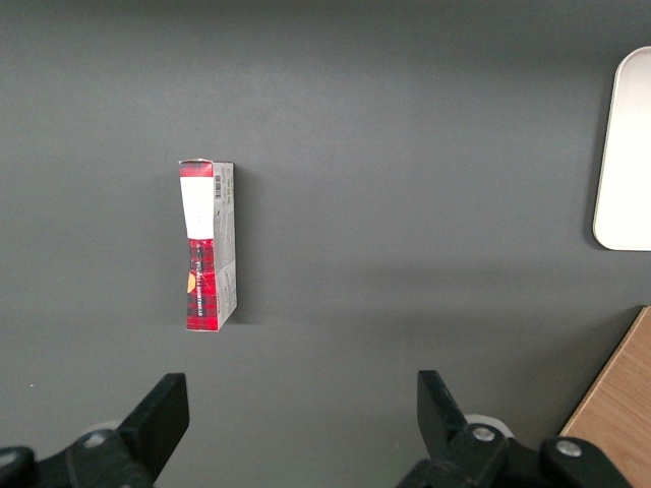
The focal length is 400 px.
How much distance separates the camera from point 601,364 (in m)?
0.59

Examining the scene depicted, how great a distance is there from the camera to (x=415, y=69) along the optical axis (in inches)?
20.17

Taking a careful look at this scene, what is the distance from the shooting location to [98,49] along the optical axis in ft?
1.67

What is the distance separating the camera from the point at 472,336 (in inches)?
23.08

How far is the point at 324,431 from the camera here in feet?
2.03

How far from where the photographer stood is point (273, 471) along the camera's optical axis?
63.2 cm

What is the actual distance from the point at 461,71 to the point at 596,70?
0.579 ft

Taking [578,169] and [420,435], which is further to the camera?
[420,435]

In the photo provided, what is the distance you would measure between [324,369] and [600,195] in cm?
46.2

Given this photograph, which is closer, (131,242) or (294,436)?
(131,242)

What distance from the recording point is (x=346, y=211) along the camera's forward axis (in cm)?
55.2

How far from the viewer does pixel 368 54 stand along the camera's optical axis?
0.51 m

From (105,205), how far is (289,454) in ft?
1.54

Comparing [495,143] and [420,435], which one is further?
[420,435]

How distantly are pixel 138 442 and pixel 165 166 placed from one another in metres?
0.49

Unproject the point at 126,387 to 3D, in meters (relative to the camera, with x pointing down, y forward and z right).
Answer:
(0.214, 0.605, -0.311)

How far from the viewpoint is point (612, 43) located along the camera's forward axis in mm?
506

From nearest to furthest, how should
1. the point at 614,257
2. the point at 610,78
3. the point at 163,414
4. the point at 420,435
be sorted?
the point at 163,414 < the point at 610,78 < the point at 614,257 < the point at 420,435

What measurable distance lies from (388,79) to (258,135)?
0.609 ft

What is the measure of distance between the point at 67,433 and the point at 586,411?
79.6 cm

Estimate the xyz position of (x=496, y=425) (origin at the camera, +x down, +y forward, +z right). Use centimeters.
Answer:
(26.1, 58.1, 25.0)

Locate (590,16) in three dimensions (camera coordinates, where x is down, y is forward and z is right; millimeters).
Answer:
(-296, 500, 333)

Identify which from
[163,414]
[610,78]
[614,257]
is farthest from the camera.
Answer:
[614,257]
